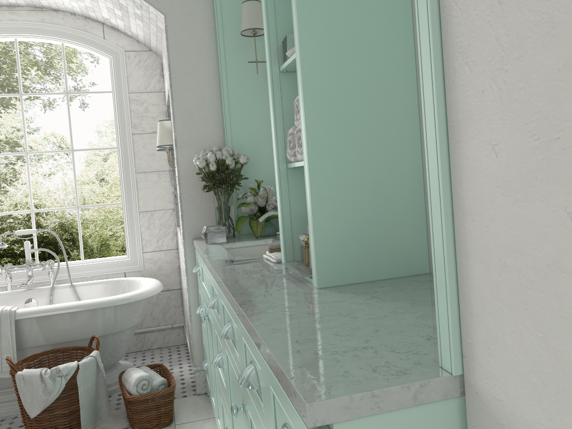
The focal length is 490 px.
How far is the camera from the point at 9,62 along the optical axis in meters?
8.93

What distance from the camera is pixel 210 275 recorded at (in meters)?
2.53

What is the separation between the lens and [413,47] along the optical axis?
1.80 metres

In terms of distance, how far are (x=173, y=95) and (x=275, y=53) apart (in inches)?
62.9

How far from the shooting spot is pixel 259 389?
1382 millimetres

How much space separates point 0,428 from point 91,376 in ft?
2.75

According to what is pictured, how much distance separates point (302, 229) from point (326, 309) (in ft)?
2.45

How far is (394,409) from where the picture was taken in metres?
0.91

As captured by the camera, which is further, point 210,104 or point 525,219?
point 210,104

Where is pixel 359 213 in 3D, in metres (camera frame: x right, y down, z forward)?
(0.26, 0.07, 1.76)

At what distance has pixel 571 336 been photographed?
68 centimetres

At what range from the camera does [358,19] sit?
1746mm

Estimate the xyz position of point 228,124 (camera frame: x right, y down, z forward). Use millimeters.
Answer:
(-417, -497, 3573)

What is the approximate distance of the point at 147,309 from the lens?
4677 mm

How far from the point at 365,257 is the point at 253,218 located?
1790 mm

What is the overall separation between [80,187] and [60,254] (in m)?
1.29

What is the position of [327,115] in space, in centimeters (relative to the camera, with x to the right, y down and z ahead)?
(14, -27, 172)

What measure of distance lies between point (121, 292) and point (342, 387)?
3736 millimetres

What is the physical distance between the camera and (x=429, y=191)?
96 cm

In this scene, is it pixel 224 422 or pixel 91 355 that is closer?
pixel 224 422

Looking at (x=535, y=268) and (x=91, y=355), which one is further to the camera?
(x=91, y=355)

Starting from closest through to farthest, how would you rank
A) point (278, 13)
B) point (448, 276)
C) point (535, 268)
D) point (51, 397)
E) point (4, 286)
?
point (535, 268), point (448, 276), point (278, 13), point (51, 397), point (4, 286)

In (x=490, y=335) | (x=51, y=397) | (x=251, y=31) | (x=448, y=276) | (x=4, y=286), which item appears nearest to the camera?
(x=490, y=335)
